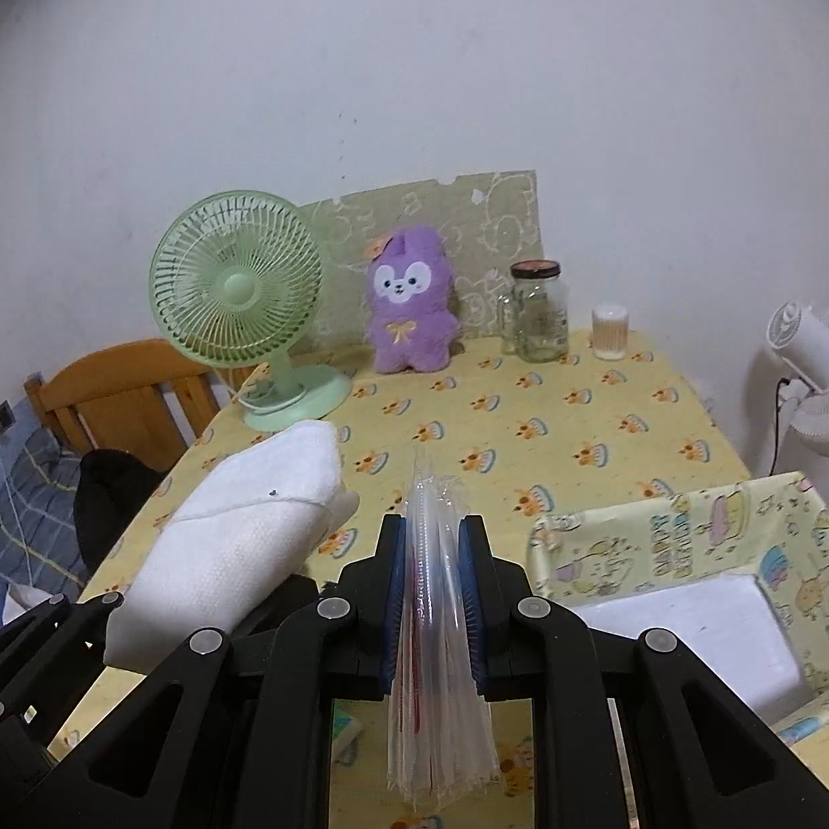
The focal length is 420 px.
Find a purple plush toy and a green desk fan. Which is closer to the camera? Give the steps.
Purple plush toy: at (409, 274), depth ~ 57.9 cm
Green desk fan: at (238, 268), depth ~ 39.6 cm
Comparison: 39.6 < 57.9
Closer to the camera: green desk fan
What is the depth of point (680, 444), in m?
0.384
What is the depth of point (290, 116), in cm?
51.0
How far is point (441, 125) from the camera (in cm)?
51.1
